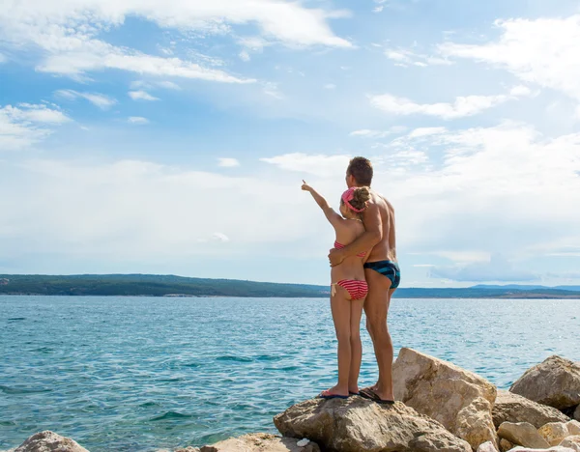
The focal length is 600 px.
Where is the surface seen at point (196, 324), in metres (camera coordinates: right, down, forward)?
(-8.38, 8.82, 54.25)

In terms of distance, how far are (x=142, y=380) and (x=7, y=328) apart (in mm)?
30015

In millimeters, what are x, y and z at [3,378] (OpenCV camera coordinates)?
(-9102, 4835, 19172)

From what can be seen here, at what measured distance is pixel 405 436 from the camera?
7035mm

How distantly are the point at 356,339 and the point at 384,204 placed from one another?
1.64 metres

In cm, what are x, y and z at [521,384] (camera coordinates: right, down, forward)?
(430, 295, 1121)

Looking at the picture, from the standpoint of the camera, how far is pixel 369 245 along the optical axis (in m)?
6.98

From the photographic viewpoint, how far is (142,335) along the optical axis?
1496 inches

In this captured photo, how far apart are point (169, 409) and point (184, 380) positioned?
4.62m

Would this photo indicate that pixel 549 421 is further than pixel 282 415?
Yes

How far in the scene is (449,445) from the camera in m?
6.92

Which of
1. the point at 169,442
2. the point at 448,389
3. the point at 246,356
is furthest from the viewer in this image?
the point at 246,356

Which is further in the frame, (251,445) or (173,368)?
(173,368)

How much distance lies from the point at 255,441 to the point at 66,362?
1799 cm

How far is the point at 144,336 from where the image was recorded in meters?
37.1

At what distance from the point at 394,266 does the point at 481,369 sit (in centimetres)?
1682

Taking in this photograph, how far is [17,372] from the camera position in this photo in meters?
20.6

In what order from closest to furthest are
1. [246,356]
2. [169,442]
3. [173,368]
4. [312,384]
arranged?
[169,442] → [312,384] → [173,368] → [246,356]

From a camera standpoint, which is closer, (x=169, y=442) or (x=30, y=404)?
(x=169, y=442)

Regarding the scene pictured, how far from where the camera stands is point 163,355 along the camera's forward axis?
25391 mm

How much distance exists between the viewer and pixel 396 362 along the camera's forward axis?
9.55 m

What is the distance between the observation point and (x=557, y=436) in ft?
27.2

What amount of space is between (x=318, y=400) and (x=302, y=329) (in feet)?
132
